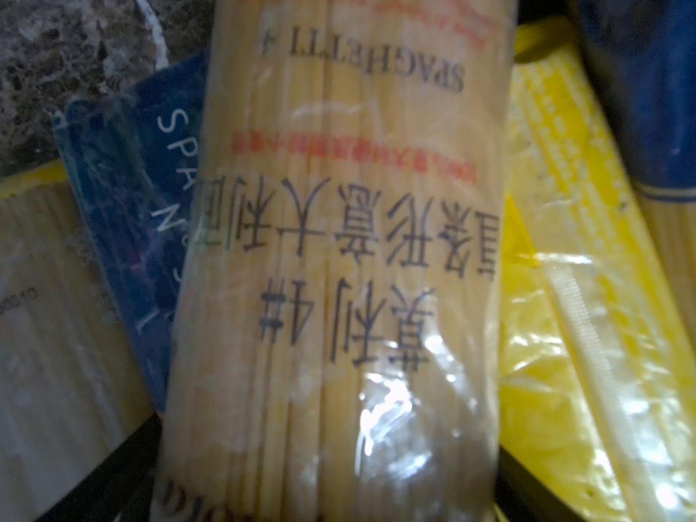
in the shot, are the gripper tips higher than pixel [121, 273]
no
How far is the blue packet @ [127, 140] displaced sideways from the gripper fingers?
2.0 inches to the left
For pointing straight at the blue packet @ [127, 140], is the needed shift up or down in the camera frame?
up
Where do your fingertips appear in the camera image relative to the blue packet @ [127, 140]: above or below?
below
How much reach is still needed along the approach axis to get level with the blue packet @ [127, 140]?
roughly 1.1 inches
